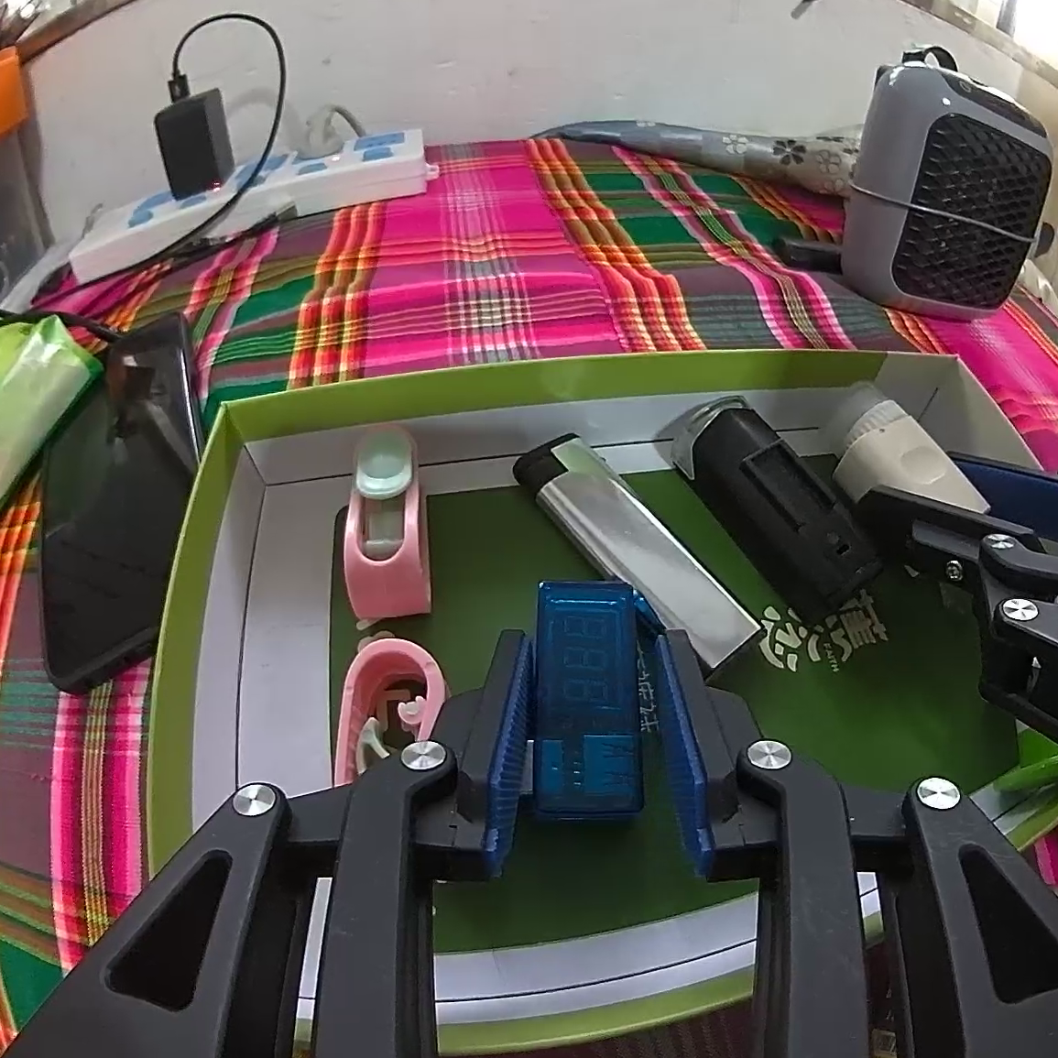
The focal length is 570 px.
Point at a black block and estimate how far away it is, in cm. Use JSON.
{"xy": [774, 503], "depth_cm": 14.0}
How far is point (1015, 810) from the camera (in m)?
0.105
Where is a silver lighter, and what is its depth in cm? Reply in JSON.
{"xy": [637, 558], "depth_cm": 13.6}
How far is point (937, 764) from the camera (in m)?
0.115
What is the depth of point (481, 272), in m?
0.235
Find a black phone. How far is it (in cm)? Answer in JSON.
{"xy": [114, 503], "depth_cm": 13.5}
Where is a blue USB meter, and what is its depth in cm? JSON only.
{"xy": [586, 686], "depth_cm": 10.8}
